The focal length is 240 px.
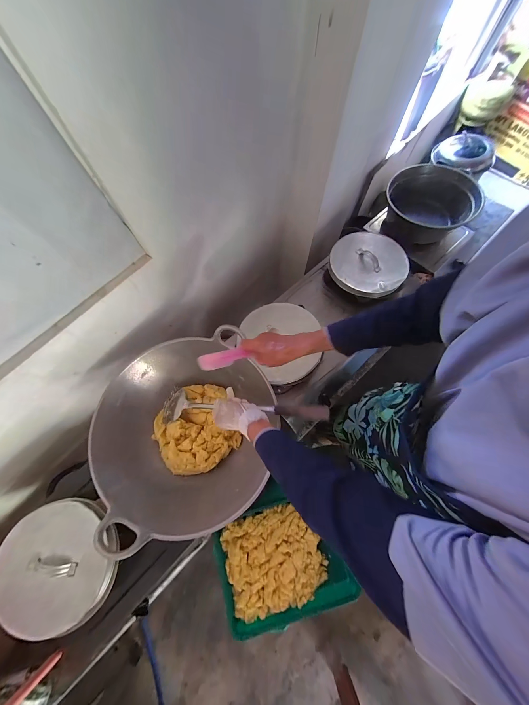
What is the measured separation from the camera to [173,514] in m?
0.533

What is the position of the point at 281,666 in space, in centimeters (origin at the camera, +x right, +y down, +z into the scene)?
(6.5, 119.2, 90.4)

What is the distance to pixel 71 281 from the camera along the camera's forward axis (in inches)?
18.42

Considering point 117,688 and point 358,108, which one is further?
point 117,688

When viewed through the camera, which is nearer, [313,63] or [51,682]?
[313,63]

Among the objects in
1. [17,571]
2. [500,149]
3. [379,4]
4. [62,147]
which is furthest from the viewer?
[500,149]

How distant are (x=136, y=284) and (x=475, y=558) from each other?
699 mm

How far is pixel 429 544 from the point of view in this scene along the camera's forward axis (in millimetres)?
189

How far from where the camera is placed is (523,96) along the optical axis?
132.2cm

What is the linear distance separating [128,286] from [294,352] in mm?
434

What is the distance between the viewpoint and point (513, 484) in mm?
151

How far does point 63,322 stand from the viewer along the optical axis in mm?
513

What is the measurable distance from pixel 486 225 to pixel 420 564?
1.388m

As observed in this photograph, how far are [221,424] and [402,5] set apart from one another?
0.952 m

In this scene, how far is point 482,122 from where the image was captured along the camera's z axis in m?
1.428

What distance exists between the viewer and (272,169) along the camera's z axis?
2.229 feet

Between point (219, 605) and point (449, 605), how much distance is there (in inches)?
45.07

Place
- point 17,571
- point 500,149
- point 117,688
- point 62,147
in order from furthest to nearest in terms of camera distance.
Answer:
point 500,149
point 117,688
point 17,571
point 62,147

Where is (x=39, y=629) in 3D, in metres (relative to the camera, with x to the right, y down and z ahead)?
(-0.467, 0.573, 0.493)

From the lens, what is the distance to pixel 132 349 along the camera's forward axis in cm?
70.7

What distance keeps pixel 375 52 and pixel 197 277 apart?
2.314 ft

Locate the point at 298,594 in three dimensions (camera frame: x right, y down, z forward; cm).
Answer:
(9.0, 63.9, 62.9)
